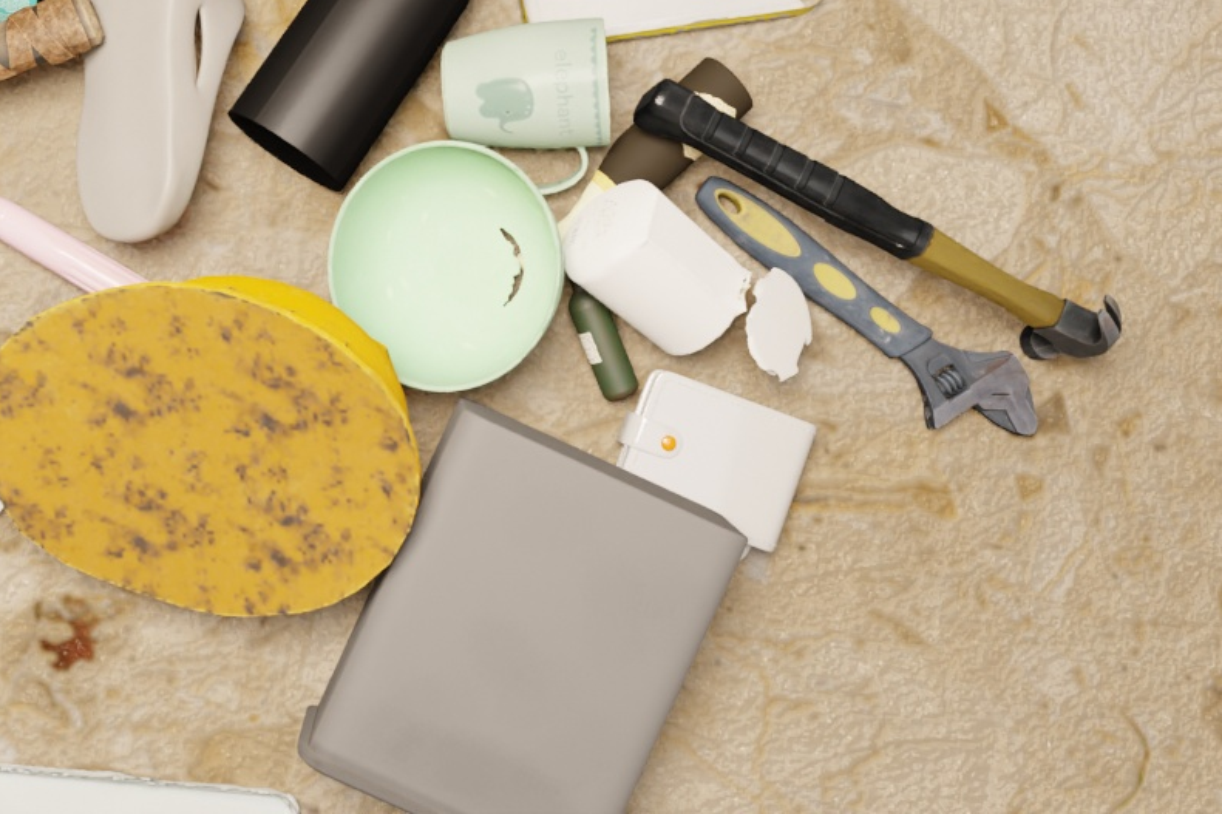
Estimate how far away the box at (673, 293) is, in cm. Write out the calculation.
Edges: (571, 215), (798, 364)
Actual span parallel to the image plane ≈ 17.1 cm
Span in pixels = sqrt((798 - 571)^2 + (364 - 215)^2) = 272 px
Focal length ≈ 1420 px
Distance = focal length * actual span / span in pixels = 1420 * 17.1 / 272 = 89.3 cm
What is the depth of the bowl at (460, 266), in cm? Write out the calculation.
Edges: (445, 140), (445, 393)
Actual span parallel to the image plane ≈ 15.7 cm
Span in pixels = 393 - 140 = 253 px
Distance = focal length * actual span / span in pixels = 1420 * 15.7 / 253 = 88.1 cm
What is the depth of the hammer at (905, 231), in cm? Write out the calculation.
Edges: (634, 108), (1111, 348)
Actual span parallel to the image plane ≈ 33.2 cm
Span in pixels = sqrt((1111 - 634)^2 + (348 - 108)^2) = 534 px
Distance = focal length * actual span / span in pixels = 1420 * 33.2 / 534 = 88.3 cm
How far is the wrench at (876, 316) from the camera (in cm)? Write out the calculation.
Edges: (695, 200), (1035, 411)
Actual span parallel to the image plane ≈ 26.5 cm
Span in pixels = sqrt((1035 - 695)^2 + (411 - 200)^2) = 400 px
Distance = focal length * actual span / span in pixels = 1420 * 26.5 / 400 = 94.1 cm
